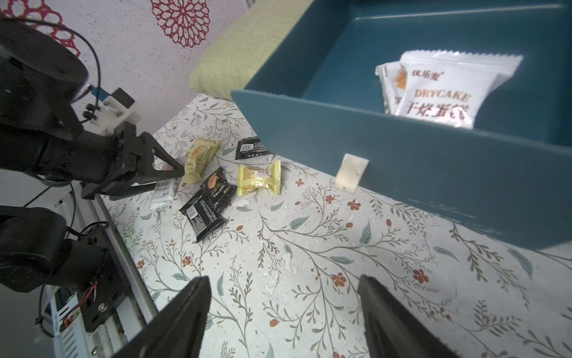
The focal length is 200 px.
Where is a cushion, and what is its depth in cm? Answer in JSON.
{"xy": [243, 47], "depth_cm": 38.9}
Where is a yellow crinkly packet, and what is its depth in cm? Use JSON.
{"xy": [255, 178], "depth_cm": 33.3}
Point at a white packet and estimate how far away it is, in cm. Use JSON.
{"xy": [451, 80], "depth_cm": 11.5}
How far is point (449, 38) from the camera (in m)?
0.179
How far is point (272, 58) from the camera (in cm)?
16.1
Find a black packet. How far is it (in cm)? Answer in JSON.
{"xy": [219, 190], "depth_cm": 35.5}
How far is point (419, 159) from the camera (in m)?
0.095
